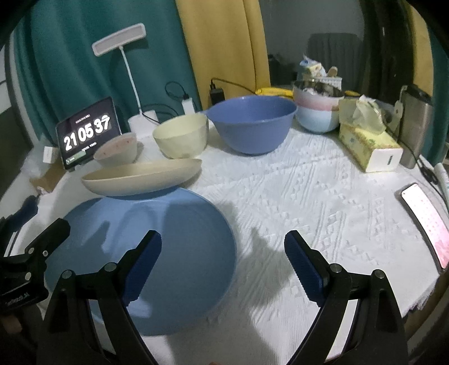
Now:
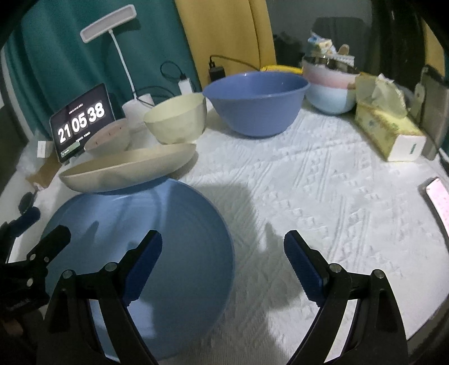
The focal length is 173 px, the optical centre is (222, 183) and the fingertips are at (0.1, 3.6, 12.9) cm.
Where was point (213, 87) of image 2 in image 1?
[215, 110]
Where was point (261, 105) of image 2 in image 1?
[256, 128]
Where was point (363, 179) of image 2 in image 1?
[342, 188]
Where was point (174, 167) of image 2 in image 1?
[182, 179]
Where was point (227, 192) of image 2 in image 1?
[228, 200]
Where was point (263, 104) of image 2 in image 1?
[258, 128]
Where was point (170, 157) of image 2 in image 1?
[178, 170]
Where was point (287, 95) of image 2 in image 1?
[278, 120]
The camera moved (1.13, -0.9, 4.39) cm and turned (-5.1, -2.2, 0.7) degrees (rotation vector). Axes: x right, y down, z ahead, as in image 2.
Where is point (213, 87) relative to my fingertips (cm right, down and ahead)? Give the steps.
Match in image 1: (215, 110)
Lens distortion: too large to triangulate
Depth by eye ≈ 26.3 cm
Right of the camera ≈ -1.6 cm
Down from the camera ≈ -16.4 cm
Offset = (right, down, depth) - fingertips = (-1.6, -16.4, 26.3) - (0.1, 3.6, 12.9) = (-1.7, -20.0, 13.4) cm
Would closing now pinch that exact spot? no
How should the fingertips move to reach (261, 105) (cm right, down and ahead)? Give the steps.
Match in image 1: (256, 128)
Lens distortion: small
With the camera's turn undone = (256, 128) rotated by (5.1, 2.2, -0.7) degrees = (263, 109)
Shift in y = 109 - 105 = 4 px, too small to triangulate
Depth by eye ≈ 18.5 cm
Right of the camera ≈ 4.5 cm
Down from the camera ≈ -9.2 cm
Offset = (right, down, depth) - fingertips = (4.5, -9.2, 18.5) - (0.1, 3.6, 12.9) = (4.4, -12.8, 5.6) cm
Would closing now pinch that exact spot? no
